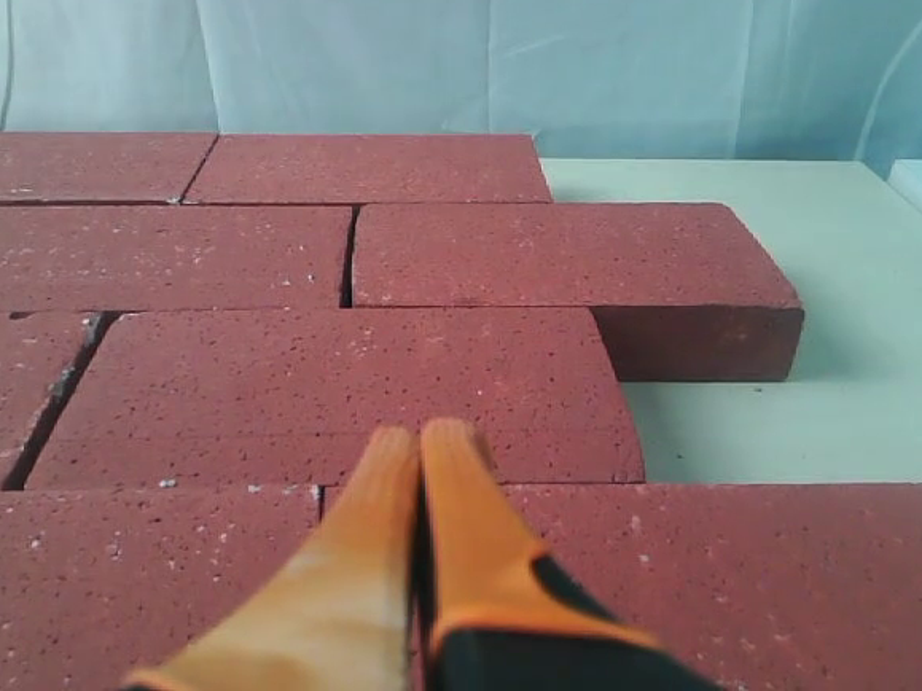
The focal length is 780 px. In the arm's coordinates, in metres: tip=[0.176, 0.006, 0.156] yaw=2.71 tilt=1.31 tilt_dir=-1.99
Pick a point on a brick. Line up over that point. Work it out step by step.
Brick: pixel (690, 300)
Where the gripper would land: below the picture
Error right in the picture ~ 0.137 m
Error up in the picture ~ 0.247 m
Picture right, in the arm's axes = (cos(yaw), sin(yaw)) = (cos(2.71), sin(2.71)) = (-0.908, 0.418)
Picture up, in the arm's axes = (-sin(yaw), cos(yaw)) = (-0.418, -0.908)
Move = error right * picture right + error up * picture up = 0.137 * (-0.908, 0.418) + 0.247 * (-0.418, -0.908) = (-0.228, -0.167) m
Target = tip + move = (0.176, 0.006) + (-0.228, -0.167) = (-0.052, -0.161) m
Length of the move = sqrt((-0.228)**2 + (-0.167)**2) = 0.283 m
Already lined up (within 0.02 m)? 0.283 >= 0.02, so no
